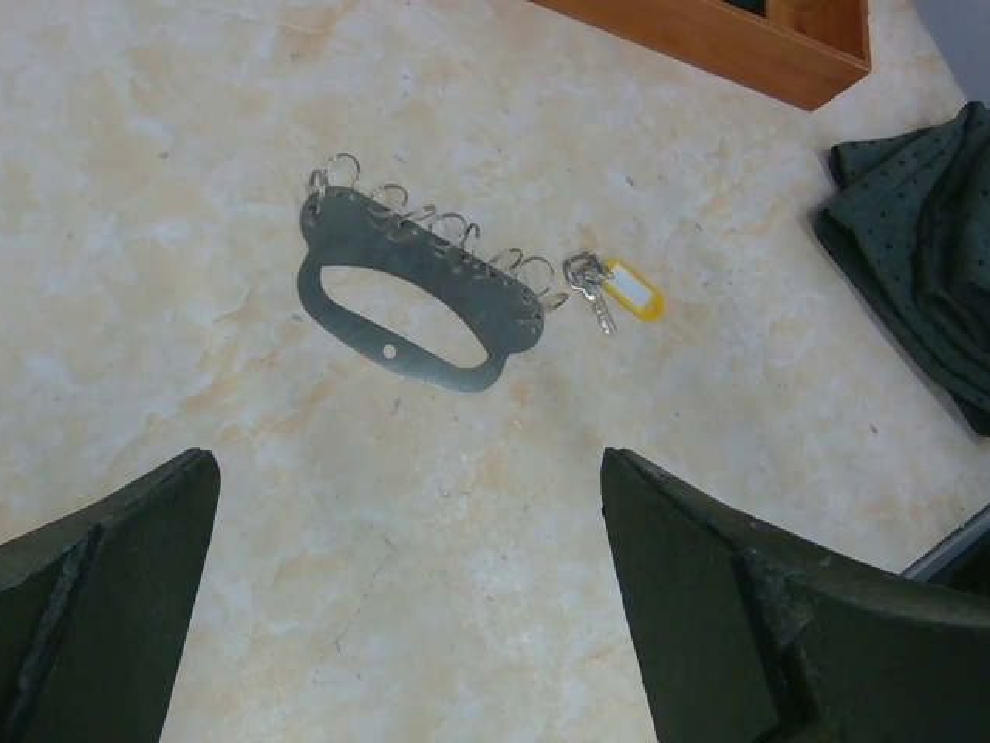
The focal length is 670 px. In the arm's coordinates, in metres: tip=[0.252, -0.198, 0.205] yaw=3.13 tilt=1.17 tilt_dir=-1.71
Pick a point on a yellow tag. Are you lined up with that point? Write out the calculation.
Yellow tag: pixel (627, 285)
Going straight down, the gripper lands at: (296, 516)
Gap right in the image ≈ 0.197 m
Gap up in the image ≈ 0.144 m
Image right, in the arm's axes = (cos(yaw), sin(yaw)) = (cos(3.13), sin(3.13)) = (-1.000, 0.012)
Image up, in the arm's axes = (-sin(yaw), cos(yaw)) = (-0.012, -1.000)
Move = gap right · image right + gap up · image up = 0.197 · (-1.000, 0.012) + 0.144 · (-0.012, -1.000) = (-0.199, -0.142) m
Goal = tip + move = (0.252, -0.198) + (-0.199, -0.142) = (0.053, -0.340) m
Length of the move = √((-0.199)² + (-0.142)²) = 0.244 m
Lined up (within 0.02 m)? 0.244 ≥ 0.02, so no
